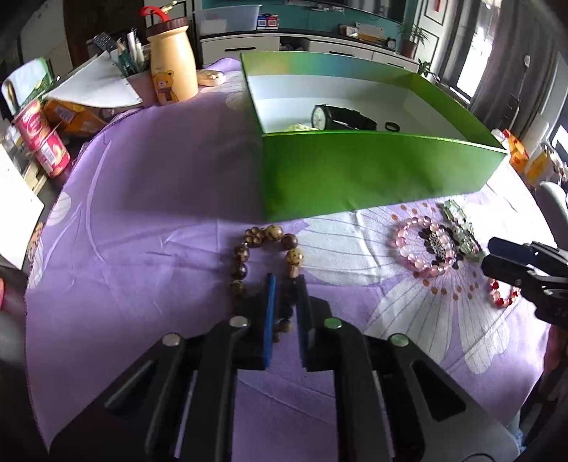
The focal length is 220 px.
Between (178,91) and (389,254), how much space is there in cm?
34.0

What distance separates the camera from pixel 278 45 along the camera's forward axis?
4.142ft

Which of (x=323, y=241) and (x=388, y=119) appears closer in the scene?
(x=323, y=241)

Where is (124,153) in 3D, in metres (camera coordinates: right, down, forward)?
(-0.186, -0.084, 0.195)

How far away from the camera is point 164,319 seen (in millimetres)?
109

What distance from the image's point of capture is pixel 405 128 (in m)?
0.251

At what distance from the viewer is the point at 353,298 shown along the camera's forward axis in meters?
0.126

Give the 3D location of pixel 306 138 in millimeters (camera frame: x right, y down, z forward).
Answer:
(11, -41, 98)

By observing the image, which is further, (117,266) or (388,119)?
(388,119)

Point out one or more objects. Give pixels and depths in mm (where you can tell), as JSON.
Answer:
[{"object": "brown bead bracelet", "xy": [265, 244]}, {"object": "black watch", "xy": [340, 117], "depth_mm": 228}, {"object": "purple flowered tablecloth", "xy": [149, 199], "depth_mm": 158}]

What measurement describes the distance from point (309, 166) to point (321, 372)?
0.115 m

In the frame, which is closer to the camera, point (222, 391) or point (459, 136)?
point (222, 391)

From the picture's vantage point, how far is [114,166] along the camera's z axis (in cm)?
18.2

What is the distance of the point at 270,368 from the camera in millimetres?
101

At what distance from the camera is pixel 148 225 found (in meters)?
0.145

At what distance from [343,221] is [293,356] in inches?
3.91

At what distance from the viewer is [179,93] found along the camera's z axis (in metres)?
0.256

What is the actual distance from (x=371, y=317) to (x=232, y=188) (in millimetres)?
138
